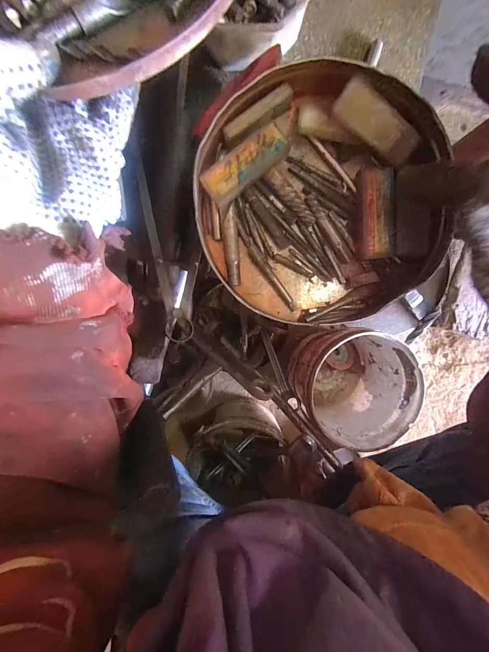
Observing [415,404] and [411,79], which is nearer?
[411,79]

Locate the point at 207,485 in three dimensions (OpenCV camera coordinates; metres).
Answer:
(-0.071, 0.310, 0.571)

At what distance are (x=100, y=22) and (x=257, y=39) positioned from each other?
0.640 ft

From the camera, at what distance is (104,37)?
157mm

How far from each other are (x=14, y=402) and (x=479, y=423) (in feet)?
1.274

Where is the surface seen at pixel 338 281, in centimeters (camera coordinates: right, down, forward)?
(8.8, -4.2, 27.4)

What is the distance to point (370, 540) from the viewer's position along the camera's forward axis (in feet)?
0.732

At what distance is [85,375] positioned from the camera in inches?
7.57

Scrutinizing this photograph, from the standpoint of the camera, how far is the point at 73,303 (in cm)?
17.6

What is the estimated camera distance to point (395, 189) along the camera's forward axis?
0.843 feet

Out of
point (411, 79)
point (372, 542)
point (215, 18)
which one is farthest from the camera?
point (411, 79)

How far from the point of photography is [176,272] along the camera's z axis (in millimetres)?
313

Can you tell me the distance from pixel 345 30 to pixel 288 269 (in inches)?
10.40

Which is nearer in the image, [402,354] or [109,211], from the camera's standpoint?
[109,211]

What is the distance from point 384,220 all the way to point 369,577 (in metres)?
0.278

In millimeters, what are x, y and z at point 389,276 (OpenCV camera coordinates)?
(135, -45, 273)

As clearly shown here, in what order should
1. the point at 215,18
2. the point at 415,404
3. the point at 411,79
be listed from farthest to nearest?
the point at 415,404 > the point at 411,79 > the point at 215,18

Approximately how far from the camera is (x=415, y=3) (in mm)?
298

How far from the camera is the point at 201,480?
0.578m

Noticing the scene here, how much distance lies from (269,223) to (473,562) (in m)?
0.305

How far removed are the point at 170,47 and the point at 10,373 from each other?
20.0 centimetres

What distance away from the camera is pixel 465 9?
35.5cm

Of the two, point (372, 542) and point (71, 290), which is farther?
point (372, 542)
